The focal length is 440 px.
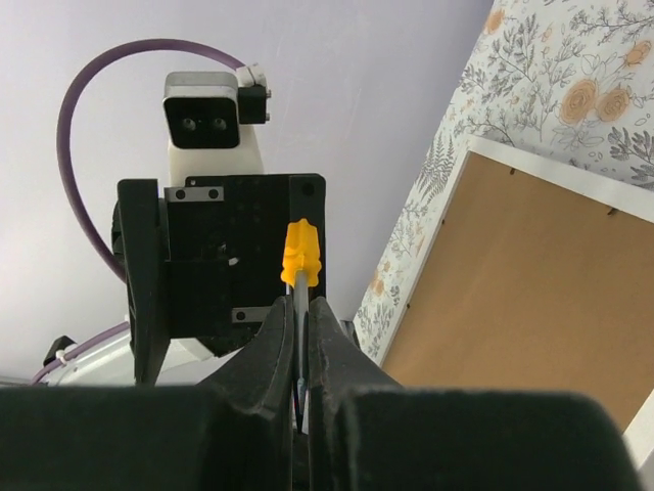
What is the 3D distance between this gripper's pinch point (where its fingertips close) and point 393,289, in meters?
0.543

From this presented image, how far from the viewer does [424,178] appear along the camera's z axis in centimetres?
65.9

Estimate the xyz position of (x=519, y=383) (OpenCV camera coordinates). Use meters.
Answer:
(0.157, 0.112, 0.366)

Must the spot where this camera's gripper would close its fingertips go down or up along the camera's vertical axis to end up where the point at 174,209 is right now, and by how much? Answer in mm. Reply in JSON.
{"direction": "up", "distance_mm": 42}

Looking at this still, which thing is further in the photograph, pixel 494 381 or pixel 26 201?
pixel 26 201

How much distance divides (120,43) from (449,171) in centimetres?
47.5

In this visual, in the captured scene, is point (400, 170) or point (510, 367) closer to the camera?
point (510, 367)

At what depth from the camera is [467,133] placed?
57.3 cm

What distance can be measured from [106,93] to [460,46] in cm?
50.8

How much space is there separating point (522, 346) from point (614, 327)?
84 mm

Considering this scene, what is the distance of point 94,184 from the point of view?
668mm

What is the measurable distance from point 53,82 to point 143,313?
21.52 inches

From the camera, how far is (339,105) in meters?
0.664

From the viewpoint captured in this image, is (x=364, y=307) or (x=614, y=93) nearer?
(x=614, y=93)

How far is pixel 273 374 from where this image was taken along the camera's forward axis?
8.1 cm

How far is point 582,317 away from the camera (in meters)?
0.324

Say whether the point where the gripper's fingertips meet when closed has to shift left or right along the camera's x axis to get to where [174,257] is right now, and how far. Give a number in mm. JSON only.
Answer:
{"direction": "left", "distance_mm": 87}

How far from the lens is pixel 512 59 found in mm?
514

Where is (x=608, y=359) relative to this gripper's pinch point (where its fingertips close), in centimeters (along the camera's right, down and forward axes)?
(19.4, 5.5, 14.9)

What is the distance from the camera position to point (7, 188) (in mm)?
655

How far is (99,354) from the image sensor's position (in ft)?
1.341

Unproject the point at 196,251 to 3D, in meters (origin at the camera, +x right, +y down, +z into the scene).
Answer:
(-0.081, 0.004, 0.272)

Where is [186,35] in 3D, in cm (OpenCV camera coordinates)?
(-19.1, -28.5, 59.1)

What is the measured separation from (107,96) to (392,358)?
1.767ft

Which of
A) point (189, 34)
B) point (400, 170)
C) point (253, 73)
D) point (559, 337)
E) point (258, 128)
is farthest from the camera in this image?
point (400, 170)

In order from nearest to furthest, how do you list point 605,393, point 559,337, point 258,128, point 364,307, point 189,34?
point 605,393 → point 559,337 → point 189,34 → point 258,128 → point 364,307

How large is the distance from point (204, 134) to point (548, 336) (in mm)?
294
